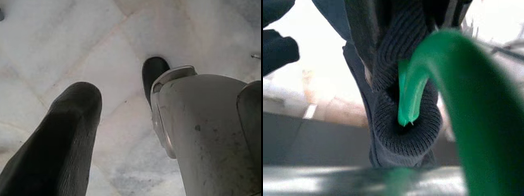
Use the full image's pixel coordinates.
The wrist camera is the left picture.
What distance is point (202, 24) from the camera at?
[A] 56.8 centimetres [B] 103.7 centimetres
[A] 56.8 centimetres

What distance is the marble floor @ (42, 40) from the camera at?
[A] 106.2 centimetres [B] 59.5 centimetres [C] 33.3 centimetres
[B] 59.5 centimetres

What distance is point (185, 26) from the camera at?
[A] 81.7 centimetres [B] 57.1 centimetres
[B] 57.1 centimetres

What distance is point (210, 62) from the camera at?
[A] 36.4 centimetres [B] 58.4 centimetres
[B] 58.4 centimetres

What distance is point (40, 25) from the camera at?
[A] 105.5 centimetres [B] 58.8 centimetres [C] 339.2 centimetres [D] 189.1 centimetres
[B] 58.8 centimetres

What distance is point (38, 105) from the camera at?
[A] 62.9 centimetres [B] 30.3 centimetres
[A] 62.9 centimetres

